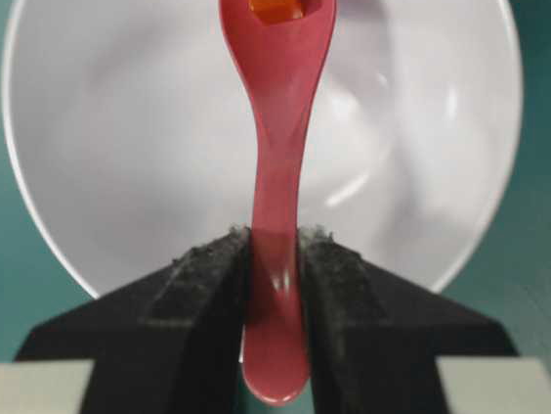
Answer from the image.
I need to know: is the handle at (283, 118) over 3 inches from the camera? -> yes
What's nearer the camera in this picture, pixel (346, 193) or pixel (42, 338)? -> pixel (42, 338)
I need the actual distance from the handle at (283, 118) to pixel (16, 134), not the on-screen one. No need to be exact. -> 3 inches
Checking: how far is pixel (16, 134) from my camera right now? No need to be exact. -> 8 inches
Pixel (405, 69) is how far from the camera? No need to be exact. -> 8 inches
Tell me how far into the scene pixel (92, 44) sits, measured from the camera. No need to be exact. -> 8 inches
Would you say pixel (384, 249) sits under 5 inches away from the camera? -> no
